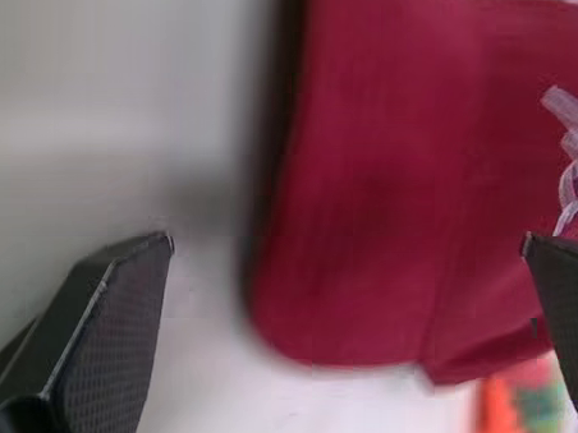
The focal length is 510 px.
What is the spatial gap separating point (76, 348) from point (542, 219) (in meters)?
0.155

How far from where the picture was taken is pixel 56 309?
0.066 metres

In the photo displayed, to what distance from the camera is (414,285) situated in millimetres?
147

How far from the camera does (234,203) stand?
0.407 feet

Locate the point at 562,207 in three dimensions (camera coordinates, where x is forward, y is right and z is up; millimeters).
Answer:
(173, 92, 3)

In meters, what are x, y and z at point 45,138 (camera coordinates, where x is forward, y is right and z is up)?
(0.081, -0.040, 0.013)

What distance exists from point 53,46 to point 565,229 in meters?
0.163

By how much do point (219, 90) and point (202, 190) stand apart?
2.5cm

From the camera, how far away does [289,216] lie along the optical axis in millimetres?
111

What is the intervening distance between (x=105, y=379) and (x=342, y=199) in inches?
2.73

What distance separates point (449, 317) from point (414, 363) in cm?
2.7

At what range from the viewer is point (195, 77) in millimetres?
111

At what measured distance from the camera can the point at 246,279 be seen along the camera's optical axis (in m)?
0.127

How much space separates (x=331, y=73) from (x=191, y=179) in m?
0.039

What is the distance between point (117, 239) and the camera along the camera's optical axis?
0.095 metres

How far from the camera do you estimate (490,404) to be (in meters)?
0.395

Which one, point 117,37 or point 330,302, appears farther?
point 330,302

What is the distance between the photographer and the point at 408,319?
15.7cm

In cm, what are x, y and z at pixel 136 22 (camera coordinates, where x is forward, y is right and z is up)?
(9.6, -3.0, 3.8)

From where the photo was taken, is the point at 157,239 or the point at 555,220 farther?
the point at 555,220
